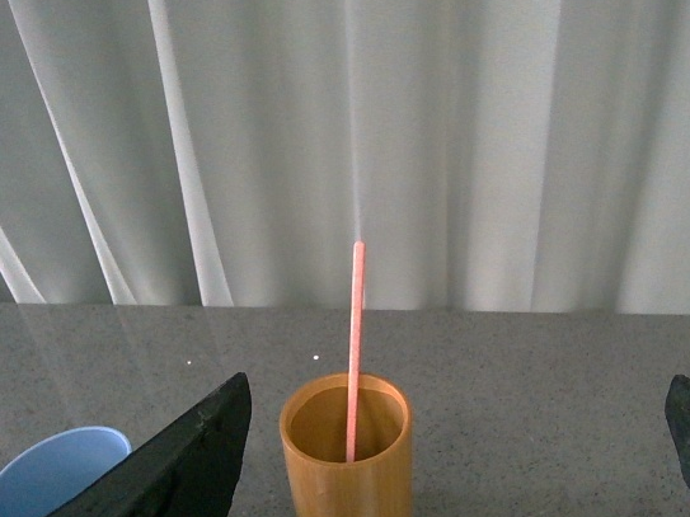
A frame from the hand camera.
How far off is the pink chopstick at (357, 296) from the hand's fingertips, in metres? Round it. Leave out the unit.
0.24

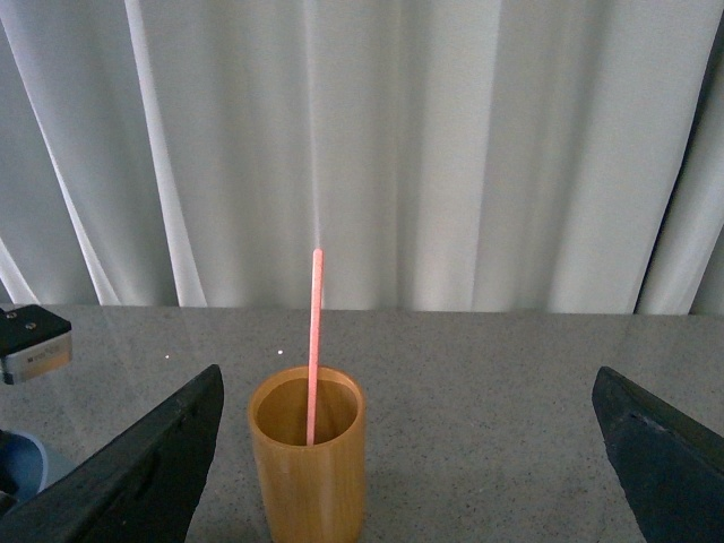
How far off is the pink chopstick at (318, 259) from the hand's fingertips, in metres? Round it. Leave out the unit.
0.24

